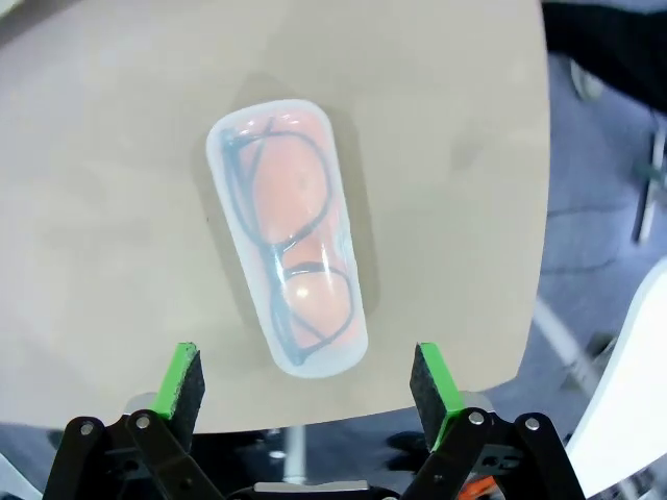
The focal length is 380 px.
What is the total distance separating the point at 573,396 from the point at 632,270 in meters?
0.82

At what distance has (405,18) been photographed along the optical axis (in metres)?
0.17

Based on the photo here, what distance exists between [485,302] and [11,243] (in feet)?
1.14

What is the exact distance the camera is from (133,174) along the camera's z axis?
0.19m

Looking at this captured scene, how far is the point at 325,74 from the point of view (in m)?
0.18

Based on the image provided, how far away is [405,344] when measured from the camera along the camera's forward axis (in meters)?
0.27

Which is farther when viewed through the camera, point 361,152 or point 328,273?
point 328,273

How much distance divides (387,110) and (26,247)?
0.843ft

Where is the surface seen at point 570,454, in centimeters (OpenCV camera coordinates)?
(34.8, 29.0, 42.1)

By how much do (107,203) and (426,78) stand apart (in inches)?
7.77

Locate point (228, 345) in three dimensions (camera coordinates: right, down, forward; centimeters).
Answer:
(-7.4, 6.2, 25.3)

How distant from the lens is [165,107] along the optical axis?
177mm

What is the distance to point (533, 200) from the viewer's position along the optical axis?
0.726ft

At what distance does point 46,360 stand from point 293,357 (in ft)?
0.73

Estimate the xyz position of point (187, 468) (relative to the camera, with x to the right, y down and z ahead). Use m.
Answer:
(-0.034, 0.049, 0.073)

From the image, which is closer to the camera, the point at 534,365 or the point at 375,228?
the point at 375,228

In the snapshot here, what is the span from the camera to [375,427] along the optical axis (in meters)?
1.65

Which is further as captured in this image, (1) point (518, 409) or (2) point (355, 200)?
(1) point (518, 409)

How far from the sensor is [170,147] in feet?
0.61

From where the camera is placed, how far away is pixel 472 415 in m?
0.09

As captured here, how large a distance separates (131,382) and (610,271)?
1.79m

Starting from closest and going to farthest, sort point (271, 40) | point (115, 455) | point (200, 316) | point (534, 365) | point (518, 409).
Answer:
1. point (115, 455)
2. point (271, 40)
3. point (200, 316)
4. point (534, 365)
5. point (518, 409)

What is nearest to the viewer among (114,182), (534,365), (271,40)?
(271,40)
